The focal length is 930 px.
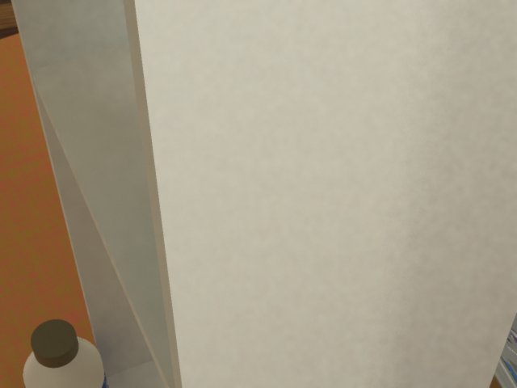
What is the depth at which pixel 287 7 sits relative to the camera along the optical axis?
22.3 cm

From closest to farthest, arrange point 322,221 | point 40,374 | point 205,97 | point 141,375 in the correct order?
point 205,97 → point 322,221 → point 40,374 → point 141,375

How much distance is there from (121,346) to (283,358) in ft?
1.270

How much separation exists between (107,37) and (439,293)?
0.239 m

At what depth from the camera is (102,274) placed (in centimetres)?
63.8

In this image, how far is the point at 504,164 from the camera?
313 millimetres

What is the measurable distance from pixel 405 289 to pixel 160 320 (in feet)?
0.347

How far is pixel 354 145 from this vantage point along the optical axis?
27.1 centimetres

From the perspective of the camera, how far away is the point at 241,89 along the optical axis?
23.5 centimetres

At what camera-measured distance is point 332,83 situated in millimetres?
248

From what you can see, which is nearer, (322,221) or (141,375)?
(322,221)

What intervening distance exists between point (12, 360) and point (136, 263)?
1.276ft

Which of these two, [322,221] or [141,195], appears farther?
[141,195]

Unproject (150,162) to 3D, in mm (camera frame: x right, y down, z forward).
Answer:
(-29, -8, 246)

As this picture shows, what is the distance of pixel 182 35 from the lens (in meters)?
0.215

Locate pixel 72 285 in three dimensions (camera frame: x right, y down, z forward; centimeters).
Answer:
(-16.1, 7.9, 80.2)

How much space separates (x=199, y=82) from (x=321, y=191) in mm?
68

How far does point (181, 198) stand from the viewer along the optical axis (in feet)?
0.837

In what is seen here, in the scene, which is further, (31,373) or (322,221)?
(31,373)

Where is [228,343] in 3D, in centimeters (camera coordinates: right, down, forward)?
(-1.0, 5.1, 31.9)

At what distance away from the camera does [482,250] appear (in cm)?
35.0

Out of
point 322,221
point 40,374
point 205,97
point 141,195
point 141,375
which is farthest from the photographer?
point 141,375

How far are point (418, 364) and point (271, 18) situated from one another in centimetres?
21.9
